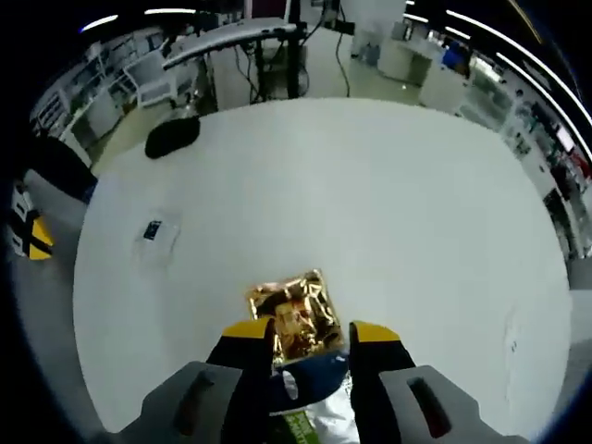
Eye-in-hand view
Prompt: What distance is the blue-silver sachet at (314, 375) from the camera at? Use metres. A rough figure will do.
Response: ~0.12 m

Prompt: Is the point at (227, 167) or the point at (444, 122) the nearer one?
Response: the point at (227, 167)

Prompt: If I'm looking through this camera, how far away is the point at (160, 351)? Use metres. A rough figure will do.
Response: ~0.11 m

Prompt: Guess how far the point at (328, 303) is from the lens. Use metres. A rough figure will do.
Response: ~0.15 m

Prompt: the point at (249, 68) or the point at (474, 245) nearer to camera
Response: the point at (474, 245)

